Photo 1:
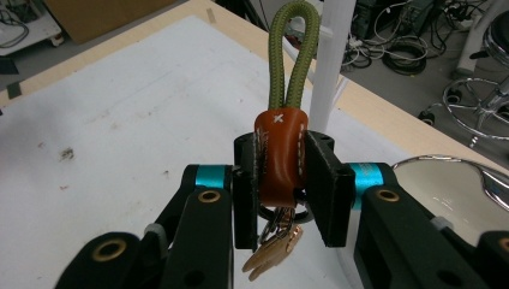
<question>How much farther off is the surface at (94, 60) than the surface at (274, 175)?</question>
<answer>Around 16.8 inches, I think.</answer>
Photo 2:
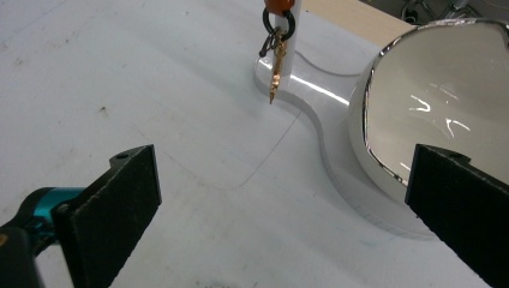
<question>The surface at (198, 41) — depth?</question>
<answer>11.9 inches.</answer>
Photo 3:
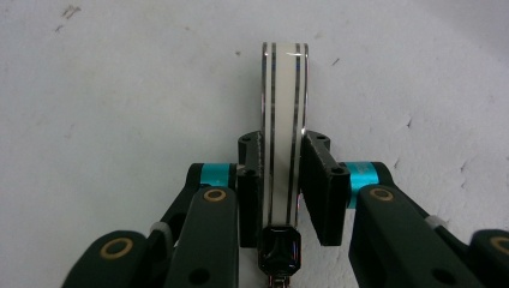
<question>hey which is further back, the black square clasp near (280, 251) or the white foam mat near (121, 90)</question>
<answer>My answer is the white foam mat.</answer>
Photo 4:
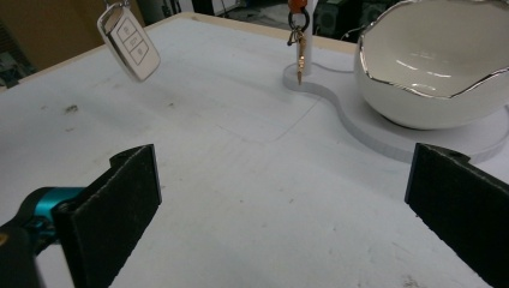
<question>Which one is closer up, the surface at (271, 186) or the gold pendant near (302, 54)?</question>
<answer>The surface at (271, 186) sits closer.</answer>
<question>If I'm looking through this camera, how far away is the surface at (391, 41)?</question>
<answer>About 10.9 inches.</answer>
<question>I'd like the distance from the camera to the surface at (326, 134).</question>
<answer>I'd estimate 11.2 inches.</answer>
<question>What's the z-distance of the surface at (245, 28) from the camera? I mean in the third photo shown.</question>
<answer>About 4.8 inches from the camera.</answer>
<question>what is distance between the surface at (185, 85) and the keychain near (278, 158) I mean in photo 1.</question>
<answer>Straight line: 14.8 inches.</answer>
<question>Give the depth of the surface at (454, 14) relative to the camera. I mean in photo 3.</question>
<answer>Maybe 4.8 inches.</answer>
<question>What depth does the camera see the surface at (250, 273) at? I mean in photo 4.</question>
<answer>I'd estimate 7.5 inches.</answer>
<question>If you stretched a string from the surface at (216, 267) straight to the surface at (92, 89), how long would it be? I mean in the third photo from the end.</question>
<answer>approx 8.8 inches</answer>
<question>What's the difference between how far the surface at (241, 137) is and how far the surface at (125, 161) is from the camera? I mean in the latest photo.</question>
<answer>8.8 inches more distance.</answer>
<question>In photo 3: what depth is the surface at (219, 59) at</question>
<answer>About 4.7 inches.</answer>
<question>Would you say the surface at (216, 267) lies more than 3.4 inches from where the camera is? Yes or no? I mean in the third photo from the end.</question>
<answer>Yes.</answer>
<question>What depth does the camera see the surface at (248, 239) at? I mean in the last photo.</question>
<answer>It's roughly 8.2 inches from the lens.</answer>
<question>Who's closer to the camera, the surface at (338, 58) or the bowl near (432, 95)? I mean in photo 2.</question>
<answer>Closer: the bowl near (432, 95)</answer>
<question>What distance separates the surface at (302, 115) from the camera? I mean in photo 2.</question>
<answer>Approximately 10.2 inches.</answer>
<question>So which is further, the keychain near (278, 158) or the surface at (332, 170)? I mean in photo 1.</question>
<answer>The keychain near (278, 158) is further away.</answer>
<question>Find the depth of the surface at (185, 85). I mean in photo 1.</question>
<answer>It's 17.2 inches away.</answer>
